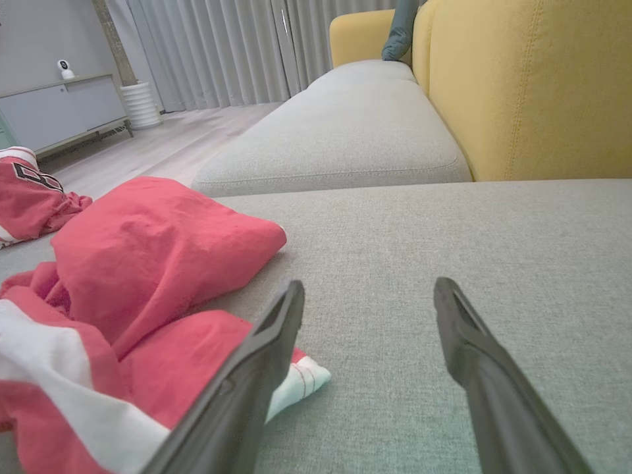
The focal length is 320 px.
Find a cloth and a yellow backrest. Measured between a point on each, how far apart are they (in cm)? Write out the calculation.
Cloth: pixel (81, 359), depth ~ 12.2 cm
Yellow backrest: pixel (570, 84), depth ~ 42.7 cm
Difference in the image plane ~ 47.7 cm
Depth difference = 42.7 - 12.2 = 30.5 cm
Straight-line distance = sqrt(difference in the image plane**2 + depth difference**2) = sqrt(47.7**2 + 30.5**2) = 56.6 cm
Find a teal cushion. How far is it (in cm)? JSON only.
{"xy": [397, 45], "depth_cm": 204.7}
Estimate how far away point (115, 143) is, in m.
2.57
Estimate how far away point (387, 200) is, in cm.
36.3
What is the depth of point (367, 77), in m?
1.49
